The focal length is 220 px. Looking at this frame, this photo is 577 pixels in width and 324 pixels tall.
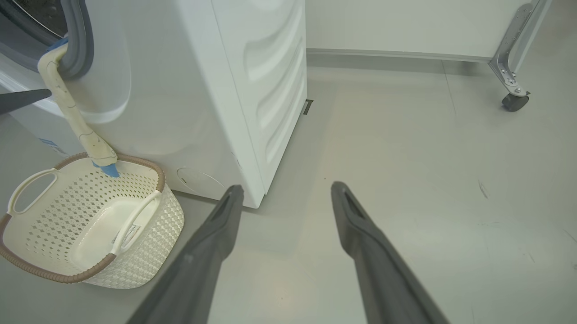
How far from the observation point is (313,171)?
1.827 ft

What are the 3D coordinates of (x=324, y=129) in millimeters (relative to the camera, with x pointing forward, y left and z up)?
(649, -101, 91)

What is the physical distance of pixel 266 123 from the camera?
0.434m

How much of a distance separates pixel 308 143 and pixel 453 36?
57.3 cm

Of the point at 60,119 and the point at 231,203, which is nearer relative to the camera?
the point at 231,203

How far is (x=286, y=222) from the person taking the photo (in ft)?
1.548

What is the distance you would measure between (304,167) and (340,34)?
1.656 feet

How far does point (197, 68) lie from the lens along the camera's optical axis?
235 mm

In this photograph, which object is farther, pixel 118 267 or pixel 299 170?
pixel 299 170

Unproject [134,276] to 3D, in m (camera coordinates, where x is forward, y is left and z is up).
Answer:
(0.369, 0.268, -0.198)

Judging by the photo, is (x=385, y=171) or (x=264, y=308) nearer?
(x=264, y=308)

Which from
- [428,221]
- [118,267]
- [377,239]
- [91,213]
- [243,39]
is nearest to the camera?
[377,239]

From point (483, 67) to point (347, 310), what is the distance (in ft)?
3.123

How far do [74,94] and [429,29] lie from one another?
0.914 metres

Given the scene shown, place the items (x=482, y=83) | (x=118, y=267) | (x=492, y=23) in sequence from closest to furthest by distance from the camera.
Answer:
1. (x=118, y=267)
2. (x=492, y=23)
3. (x=482, y=83)

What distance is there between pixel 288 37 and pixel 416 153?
421 mm

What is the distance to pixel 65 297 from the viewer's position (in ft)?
1.330

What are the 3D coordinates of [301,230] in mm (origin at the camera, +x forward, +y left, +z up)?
(459, -24, -144)

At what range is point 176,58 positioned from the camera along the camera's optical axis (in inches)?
9.04

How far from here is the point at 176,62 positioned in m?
0.234

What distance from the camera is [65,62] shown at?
0.307 metres

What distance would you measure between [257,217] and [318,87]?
0.525 meters

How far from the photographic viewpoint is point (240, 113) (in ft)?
1.093
